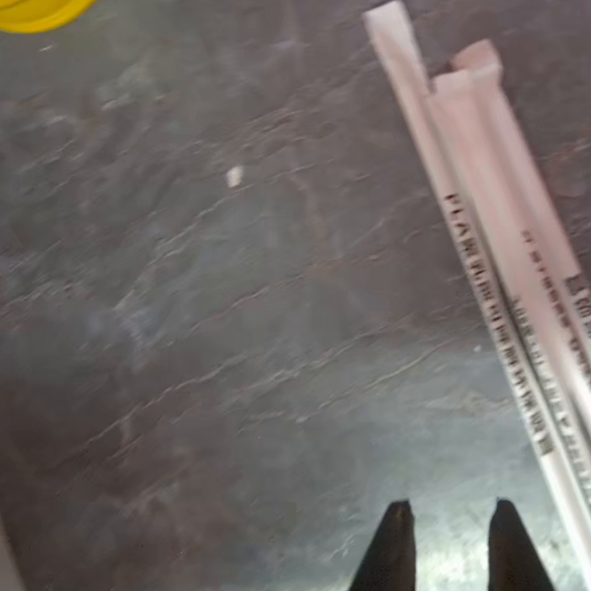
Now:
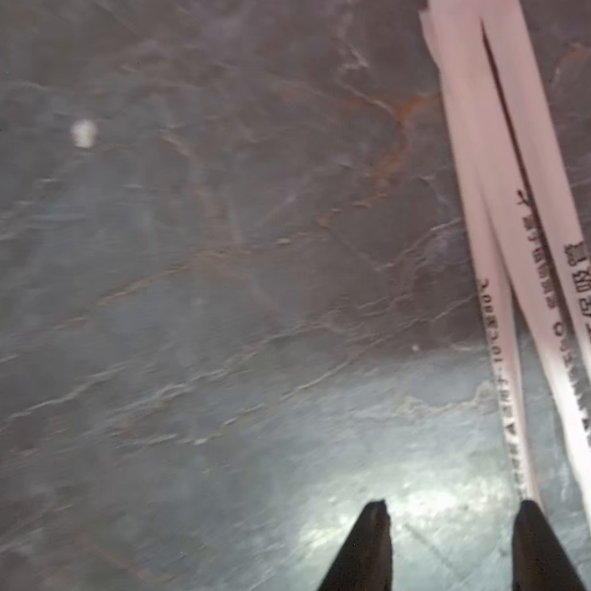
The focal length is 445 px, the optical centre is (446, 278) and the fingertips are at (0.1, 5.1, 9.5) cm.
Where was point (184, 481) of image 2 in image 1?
[287, 452]
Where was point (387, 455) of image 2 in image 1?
[452, 442]
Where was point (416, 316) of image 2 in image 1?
[478, 321]
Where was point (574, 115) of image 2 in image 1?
out of view
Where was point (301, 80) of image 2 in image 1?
[392, 131]
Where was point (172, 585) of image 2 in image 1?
[272, 542]
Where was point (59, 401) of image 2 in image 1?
[201, 379]
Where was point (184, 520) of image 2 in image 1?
[285, 486]
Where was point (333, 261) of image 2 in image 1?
[411, 273]
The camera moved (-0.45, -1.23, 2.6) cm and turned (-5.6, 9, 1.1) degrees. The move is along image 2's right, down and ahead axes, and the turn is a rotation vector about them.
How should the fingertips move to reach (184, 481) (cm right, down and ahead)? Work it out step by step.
Same point in image 1: (287, 452)
Lens distortion: small
Corrected for the turn = (287, 452) rotated by (5.6, -9, -1.1) degrees = (213, 418)
Disparity in y = 418 - 481 = -63 px
Pixels from centre = 418 - 278 = 140 px
Depth = (focal length * move down - pixels from centre * move ahead) / disparity = (445 * (-1.23) - 140 * 2.6) / (-63) = (-547.35 - 364) / (-63) = -911.35 / (-63) = 14.5 cm
Right of the camera ~ -8.6 cm
Down from the camera ~ 6.2 cm
Offset = (right, down, depth) - fingertips = (-8.6, 6.2, 14.5) - (0.1, 5.1, 9.5) = (-8.7, 1.1, 5.0) cm
Is that point where the fingertips would close? no
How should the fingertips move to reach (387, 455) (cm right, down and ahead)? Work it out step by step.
Same point in image 1: (452, 442)
Lens distortion: small
Corrected for the turn = (452, 442) rotated by (5.6, -9, -1.1) degrees = (385, 396)
Disparity in y = 396 - 455 = -59 px
Pixels from centre = 396 - 278 = 118 px
Depth = (focal length * move down - pixels from centre * move ahead) / disparity = (445 * (-1.23) - 118 * 2.6) / (-59) = (-547.35 - 306.8) / (-59) = -854.15 / (-59) = 14.5 cm
Right of the camera ~ -1.9 cm
Down from the camera ~ 5.4 cm
Offset = (right, down, depth) - fingertips = (-1.9, 5.4, 14.5) - (0.1, 5.1, 9.5) = (-2.0, 0.3, 5.0) cm
Is that point where the fingertips would close? no
